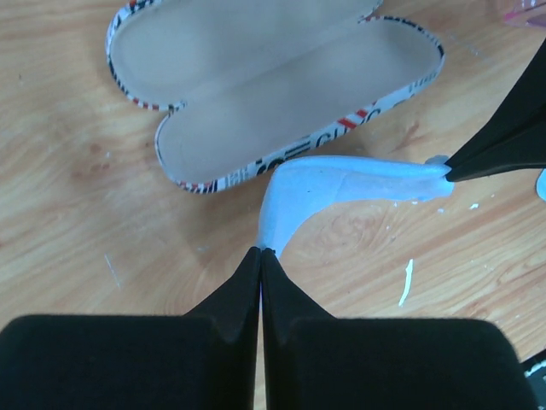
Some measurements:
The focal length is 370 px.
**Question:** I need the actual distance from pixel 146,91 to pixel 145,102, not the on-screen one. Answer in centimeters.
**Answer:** 0.5 cm.

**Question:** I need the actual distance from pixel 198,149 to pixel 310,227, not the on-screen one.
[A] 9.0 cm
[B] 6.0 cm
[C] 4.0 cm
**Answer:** A

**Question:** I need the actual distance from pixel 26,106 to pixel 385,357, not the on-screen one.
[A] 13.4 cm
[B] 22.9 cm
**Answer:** B

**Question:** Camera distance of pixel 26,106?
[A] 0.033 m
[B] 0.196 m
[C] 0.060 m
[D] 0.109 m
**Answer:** B

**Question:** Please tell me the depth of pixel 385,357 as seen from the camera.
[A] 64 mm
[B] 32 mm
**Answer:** B

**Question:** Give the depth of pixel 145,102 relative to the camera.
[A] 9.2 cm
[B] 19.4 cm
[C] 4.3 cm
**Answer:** B

